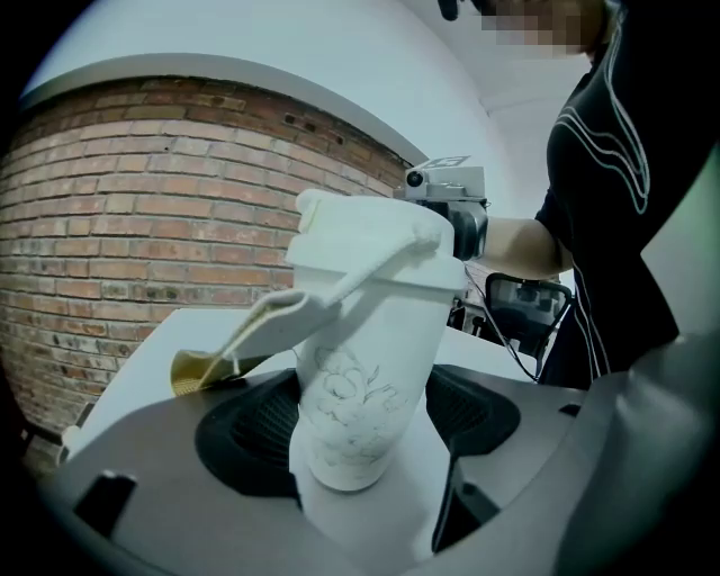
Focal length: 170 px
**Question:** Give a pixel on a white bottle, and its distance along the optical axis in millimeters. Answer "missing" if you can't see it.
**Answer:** [362, 388], 49 millimeters

